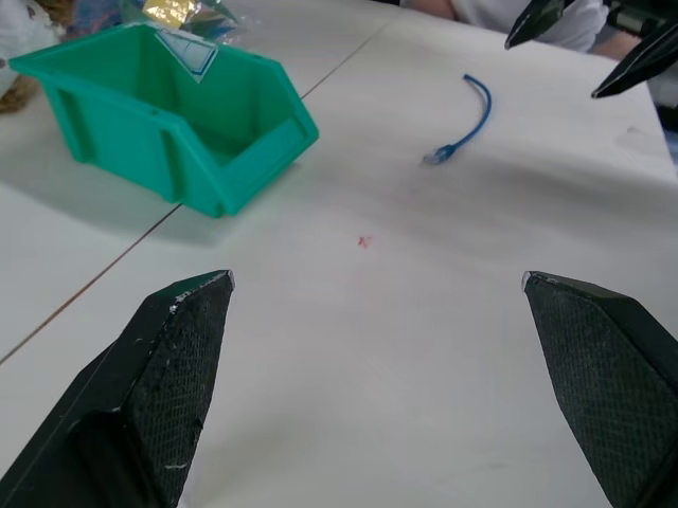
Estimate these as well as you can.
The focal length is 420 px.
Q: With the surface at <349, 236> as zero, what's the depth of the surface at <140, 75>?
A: 6.2 cm
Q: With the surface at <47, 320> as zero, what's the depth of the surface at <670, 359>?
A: -15.6 cm
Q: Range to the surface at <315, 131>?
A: 32.7 cm
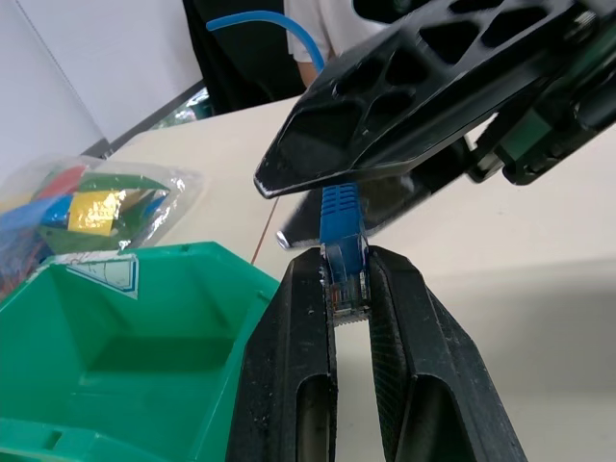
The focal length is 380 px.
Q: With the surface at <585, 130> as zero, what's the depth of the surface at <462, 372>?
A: -2.5 cm
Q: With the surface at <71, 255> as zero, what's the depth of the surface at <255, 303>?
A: -3.4 cm
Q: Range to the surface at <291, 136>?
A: 8.6 cm
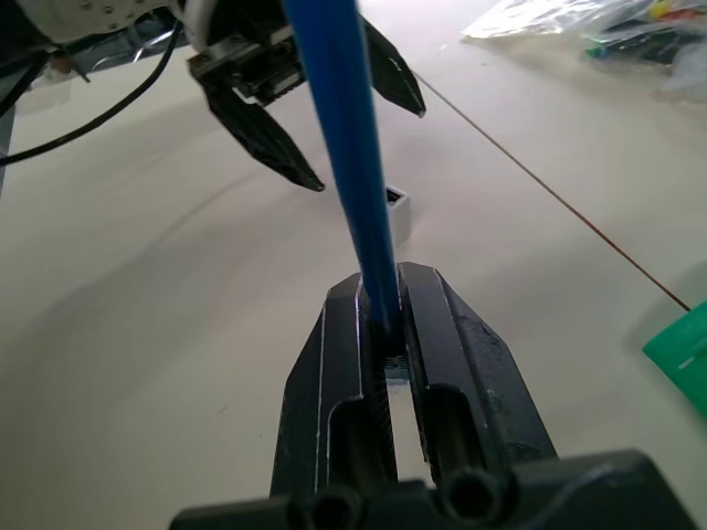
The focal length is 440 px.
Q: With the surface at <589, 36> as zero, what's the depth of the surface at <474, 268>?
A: -15.6 cm
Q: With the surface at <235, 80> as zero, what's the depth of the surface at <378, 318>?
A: -13.1 cm
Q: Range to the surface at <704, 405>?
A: 19.3 cm
